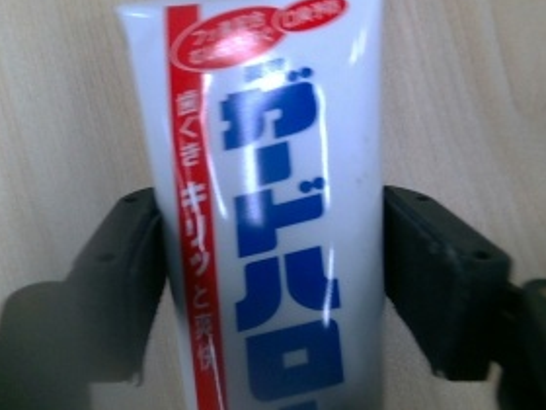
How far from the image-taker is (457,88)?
11.2cm

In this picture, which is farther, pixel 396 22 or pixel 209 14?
pixel 396 22

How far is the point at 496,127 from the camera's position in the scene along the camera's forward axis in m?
0.113

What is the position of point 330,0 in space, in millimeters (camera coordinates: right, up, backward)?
(10, 34, -71)

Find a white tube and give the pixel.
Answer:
(279,202)

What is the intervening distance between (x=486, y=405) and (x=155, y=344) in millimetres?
85

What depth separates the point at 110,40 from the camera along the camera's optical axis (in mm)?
107

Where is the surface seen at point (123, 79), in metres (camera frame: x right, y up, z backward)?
(-0.039, 0.033, -0.107)

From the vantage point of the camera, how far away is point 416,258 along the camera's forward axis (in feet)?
0.266

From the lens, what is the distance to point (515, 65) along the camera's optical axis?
11.2 centimetres

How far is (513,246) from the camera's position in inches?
4.56

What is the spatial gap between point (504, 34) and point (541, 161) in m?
0.034

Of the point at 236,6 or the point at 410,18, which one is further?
the point at 410,18

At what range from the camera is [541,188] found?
0.378 feet

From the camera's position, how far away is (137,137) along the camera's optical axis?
109mm

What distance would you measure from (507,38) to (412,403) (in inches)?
3.86
